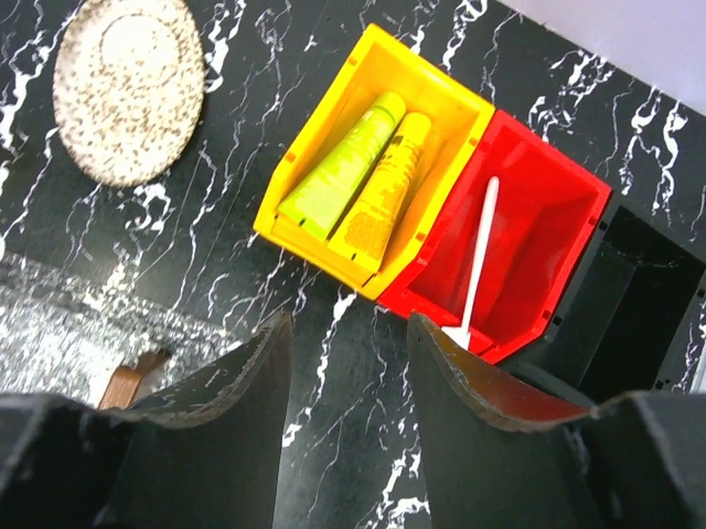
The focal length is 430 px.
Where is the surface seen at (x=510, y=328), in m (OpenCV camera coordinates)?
(0.132, 0.052, 0.373)

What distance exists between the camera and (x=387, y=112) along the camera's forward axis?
375 mm

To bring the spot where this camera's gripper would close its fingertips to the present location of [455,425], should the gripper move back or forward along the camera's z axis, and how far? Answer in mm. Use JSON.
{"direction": "back", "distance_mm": 66}

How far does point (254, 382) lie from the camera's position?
9.0cm

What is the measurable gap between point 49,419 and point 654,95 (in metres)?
0.587

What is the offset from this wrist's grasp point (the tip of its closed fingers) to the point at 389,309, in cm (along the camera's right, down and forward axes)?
(3.0, 1.5, 22.2)

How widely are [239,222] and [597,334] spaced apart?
0.370 metres

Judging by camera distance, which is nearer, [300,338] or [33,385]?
[33,385]

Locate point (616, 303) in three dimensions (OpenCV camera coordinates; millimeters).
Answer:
(267, 36, 442)

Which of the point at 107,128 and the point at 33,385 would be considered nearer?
the point at 33,385

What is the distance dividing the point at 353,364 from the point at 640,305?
285 mm

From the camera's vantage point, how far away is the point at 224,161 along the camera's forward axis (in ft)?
1.251

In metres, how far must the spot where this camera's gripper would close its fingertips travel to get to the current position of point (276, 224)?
0.215

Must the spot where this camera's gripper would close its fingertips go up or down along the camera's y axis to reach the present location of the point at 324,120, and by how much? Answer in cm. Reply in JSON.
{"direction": "up", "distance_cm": 13.0}

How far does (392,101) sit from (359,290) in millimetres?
168

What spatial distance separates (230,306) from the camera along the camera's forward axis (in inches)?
14.90

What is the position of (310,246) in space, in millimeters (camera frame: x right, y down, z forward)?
(-38, -19, 353)

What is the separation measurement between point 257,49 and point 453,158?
8.12 inches

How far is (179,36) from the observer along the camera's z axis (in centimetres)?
37.0

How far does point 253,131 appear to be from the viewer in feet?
1.268

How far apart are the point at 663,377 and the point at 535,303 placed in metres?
0.129

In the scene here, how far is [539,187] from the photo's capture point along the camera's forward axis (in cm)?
40.2

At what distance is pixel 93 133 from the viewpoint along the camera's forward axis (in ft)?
1.173

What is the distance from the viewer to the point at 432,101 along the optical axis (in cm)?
36.4

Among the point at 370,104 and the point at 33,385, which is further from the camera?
the point at 370,104
